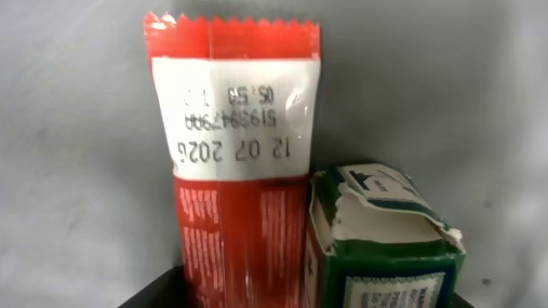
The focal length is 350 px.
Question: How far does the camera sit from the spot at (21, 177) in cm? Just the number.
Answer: 8.6

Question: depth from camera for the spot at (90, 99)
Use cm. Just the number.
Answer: 7.9

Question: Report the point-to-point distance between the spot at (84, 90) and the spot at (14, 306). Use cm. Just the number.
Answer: 6.7

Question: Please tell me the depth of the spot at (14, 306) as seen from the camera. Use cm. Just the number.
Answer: 10.0

